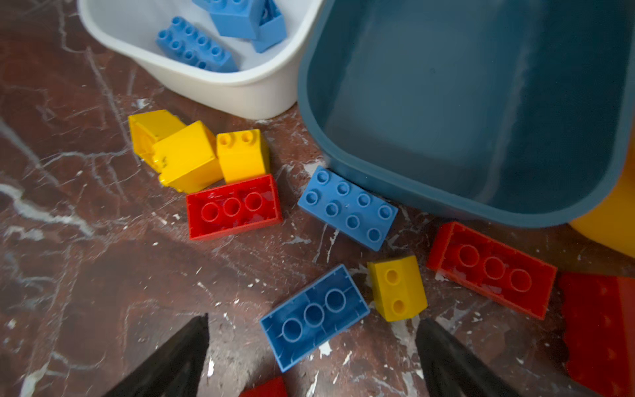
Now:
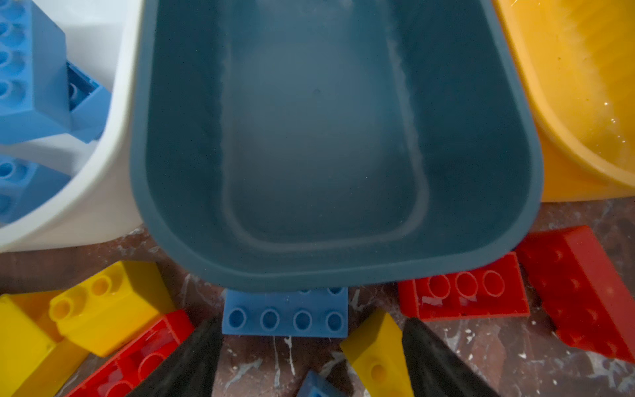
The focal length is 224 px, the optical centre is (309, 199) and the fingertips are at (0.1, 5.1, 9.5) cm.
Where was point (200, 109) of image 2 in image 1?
[339, 51]
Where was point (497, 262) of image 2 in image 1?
[533, 266]
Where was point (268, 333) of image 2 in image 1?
[326, 218]
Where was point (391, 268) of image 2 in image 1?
[444, 193]
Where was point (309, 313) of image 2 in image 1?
[358, 220]
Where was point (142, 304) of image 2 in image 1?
[260, 162]
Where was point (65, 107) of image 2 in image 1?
[257, 22]
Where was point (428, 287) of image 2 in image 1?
[457, 253]
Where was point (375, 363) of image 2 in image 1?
[391, 269]
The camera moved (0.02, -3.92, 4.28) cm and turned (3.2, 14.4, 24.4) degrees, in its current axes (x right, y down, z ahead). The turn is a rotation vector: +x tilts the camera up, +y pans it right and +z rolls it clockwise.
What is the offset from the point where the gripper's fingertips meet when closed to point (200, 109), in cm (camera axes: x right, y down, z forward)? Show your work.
Same point in image 1: (339, 51)
Lens distortion: small, but non-square pixels can throw off triangulation
Depth: about 13.1 cm
Right of the camera: about -6.4 cm
Down from the camera: about -5.0 cm
Offset = (right, down, depth) - fingertips = (-6.4, -5.0, 13.1) - (0.1, 5.1, 9.5) = (-6.5, -10.1, 3.6) cm
Between the fingers? no
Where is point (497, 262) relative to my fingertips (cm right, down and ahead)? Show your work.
Same point in image 1: (533, 266)
Lens distortion: small
With the camera's turn undone = (533, 266) rotated by (-3.2, -14.4, -24.4) degrees = (451, 195)
Disparity in y = 195 - 262 = -67 px
Pixels from centre = 195 - 199 = -4 px
Depth = (focal length * move down - pixels from centre * move ahead) / disparity = (224 * (-3.92) - (-4) * 4.28) / (-67) = (-878.08 - (-17.12)) / (-67) = -860.96 / (-67) = 12.9 cm
Right of the camera: about 10.9 cm
Down from the camera: about 3.4 cm
Offset = (right, down, depth) - fingertips = (10.9, 3.4, 12.9) - (0.1, 5.1, 9.5) = (10.8, -1.7, 3.4) cm
Between the fingers? no
